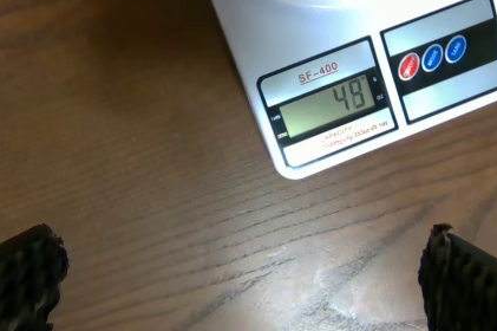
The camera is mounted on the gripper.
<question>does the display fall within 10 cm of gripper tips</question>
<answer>No.</answer>
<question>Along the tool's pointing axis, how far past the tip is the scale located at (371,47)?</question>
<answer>Along the gripper's pointing direction, the scale lies ahead of the fingertips by 13.5 cm.</answer>
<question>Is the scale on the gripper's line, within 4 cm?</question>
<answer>No.</answer>
